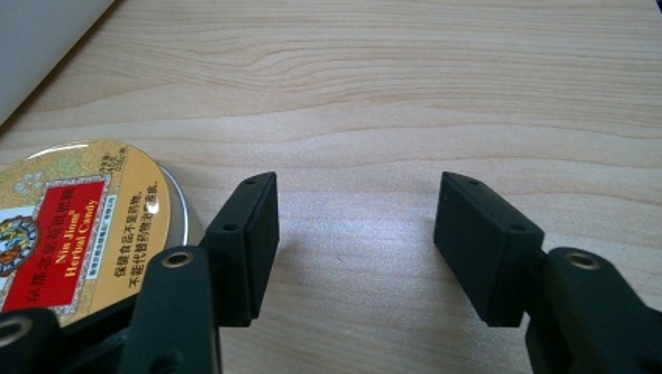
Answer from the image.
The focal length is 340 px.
Give the depth of the spot at pixel (x=258, y=162) relative to the camera. Report lengths in centimetres.
13.1 cm

If I'm looking through this camera, how far away is the round candy tin located at (x=74, y=226) (centimetres)?
9.6 cm

For this photo, is the spot at pixel (x=313, y=323) or the spot at pixel (x=476, y=44) closer to the camera?
the spot at pixel (x=313, y=323)

Depth estimate for the spot at pixel (x=466, y=357), please. Report lengths in centimetres.
9.3 cm

The spot at pixel (x=189, y=123) — depth (centimetres)?
14.4 cm

